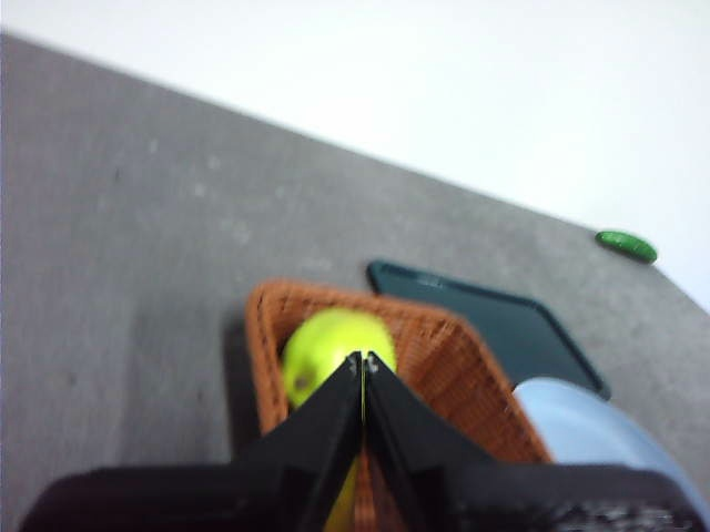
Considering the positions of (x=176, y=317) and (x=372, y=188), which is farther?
(x=372, y=188)

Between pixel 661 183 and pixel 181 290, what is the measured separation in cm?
102.5

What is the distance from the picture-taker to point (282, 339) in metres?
0.350

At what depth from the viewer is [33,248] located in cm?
36.5

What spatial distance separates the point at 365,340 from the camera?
30.8 cm

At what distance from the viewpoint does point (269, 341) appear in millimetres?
295

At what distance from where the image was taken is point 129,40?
66.9 cm

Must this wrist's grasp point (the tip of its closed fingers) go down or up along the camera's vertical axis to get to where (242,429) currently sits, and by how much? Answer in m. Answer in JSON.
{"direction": "down", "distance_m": 0.074}

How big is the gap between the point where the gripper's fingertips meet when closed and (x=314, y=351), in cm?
17.4

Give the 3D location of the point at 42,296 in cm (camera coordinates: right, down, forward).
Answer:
(-21.2, 2.0, 33.5)

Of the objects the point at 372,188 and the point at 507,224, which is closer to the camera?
the point at 372,188

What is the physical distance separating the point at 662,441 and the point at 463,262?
301 millimetres

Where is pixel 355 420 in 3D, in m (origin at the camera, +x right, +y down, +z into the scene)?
(-0.002, 0.034, 0.111)

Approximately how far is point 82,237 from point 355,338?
0.243 m

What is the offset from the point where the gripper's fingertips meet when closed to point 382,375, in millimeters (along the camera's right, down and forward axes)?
(3, -5, -9)

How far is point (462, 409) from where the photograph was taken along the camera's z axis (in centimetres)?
38.4

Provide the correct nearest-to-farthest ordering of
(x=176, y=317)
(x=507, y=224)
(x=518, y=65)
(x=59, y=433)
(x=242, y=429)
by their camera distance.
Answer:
(x=59, y=433) < (x=242, y=429) < (x=176, y=317) < (x=518, y=65) < (x=507, y=224)

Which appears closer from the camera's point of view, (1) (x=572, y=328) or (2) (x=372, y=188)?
(1) (x=572, y=328)

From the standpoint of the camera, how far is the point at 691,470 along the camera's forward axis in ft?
1.698

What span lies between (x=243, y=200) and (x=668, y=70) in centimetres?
79.8

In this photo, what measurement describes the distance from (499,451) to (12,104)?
55.4cm

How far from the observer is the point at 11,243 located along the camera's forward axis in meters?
0.360

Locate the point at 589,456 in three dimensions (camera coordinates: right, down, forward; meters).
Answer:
(0.205, 0.172, 0.458)

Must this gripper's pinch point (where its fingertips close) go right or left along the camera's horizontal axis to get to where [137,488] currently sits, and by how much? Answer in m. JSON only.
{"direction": "left", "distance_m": 0.025}

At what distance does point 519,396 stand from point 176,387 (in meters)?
0.293

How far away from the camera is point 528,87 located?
0.856 metres

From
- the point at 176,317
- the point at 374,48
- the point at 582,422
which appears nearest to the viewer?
the point at 176,317
